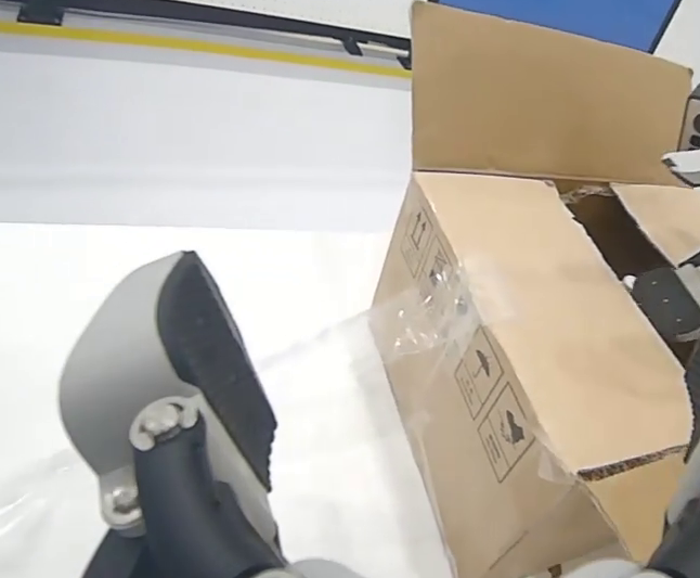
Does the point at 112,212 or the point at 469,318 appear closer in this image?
the point at 469,318

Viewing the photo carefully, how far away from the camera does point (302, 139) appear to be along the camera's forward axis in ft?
5.995

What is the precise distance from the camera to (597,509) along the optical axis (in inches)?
7.96

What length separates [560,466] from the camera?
216 millimetres

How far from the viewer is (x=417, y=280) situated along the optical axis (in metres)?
0.354

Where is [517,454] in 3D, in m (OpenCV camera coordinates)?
(0.082, 0.083, 0.247)

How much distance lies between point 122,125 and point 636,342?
5.564 ft

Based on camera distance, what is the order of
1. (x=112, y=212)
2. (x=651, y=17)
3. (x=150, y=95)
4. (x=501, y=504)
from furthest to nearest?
(x=651, y=17) → (x=150, y=95) → (x=112, y=212) → (x=501, y=504)

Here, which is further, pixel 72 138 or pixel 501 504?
pixel 72 138

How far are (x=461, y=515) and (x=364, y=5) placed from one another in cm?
235.4

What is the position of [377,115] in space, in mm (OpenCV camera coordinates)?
(109, -696, 2069)

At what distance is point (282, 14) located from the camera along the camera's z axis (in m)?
2.195

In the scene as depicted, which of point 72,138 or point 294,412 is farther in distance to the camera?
point 72,138

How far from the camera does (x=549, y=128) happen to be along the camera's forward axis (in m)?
0.388

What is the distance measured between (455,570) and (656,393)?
17.7 cm

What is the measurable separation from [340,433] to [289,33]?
2234 mm

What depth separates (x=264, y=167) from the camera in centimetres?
166.6

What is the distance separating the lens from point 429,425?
350mm

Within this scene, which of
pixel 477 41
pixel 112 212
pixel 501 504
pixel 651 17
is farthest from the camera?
pixel 651 17

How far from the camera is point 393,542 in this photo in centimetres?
34.5

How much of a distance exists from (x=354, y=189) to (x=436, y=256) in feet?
4.597

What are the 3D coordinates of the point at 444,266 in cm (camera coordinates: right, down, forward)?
(5.8, -1.4, 31.5)

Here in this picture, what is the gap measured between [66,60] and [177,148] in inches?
21.92
